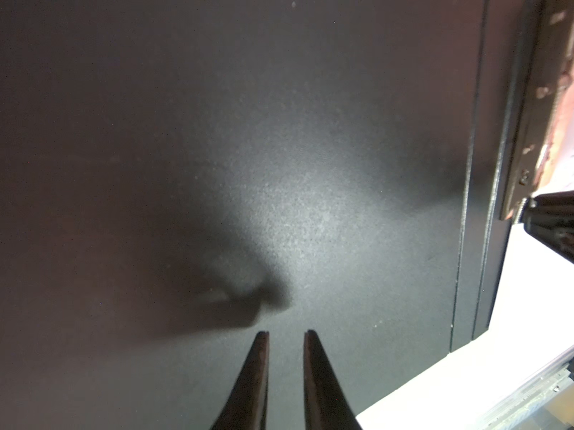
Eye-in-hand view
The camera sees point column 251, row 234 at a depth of 8 centimetres.
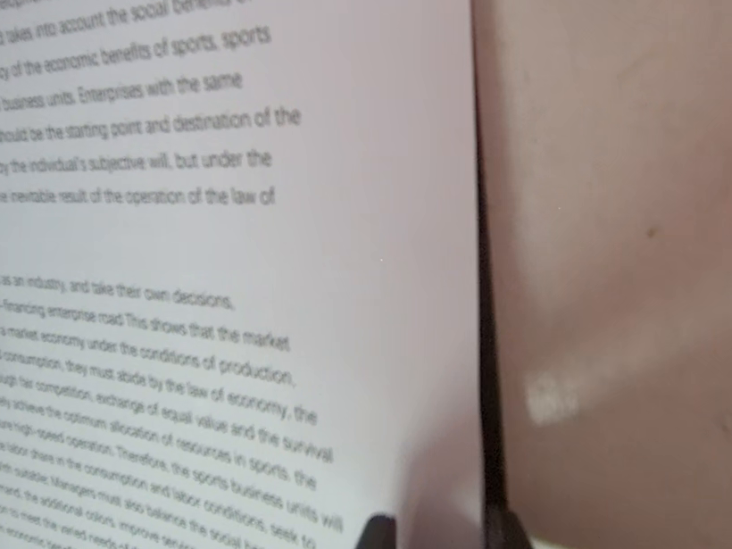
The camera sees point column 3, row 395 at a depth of 17 centimetres.
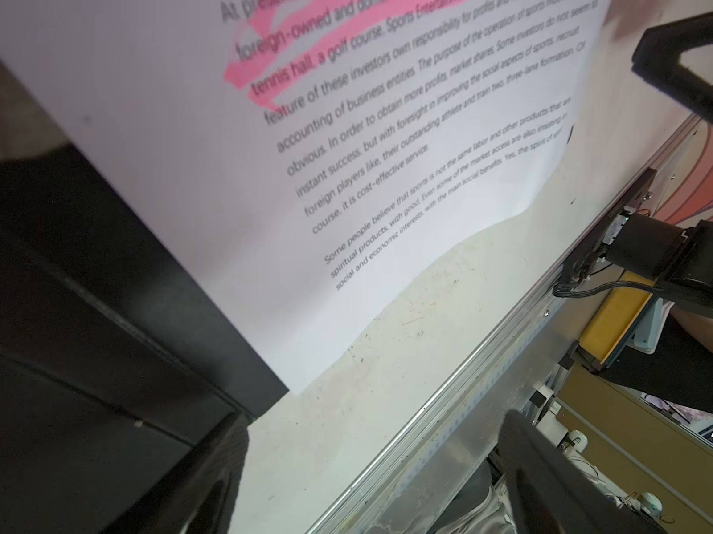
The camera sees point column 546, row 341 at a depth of 48 centimetres.
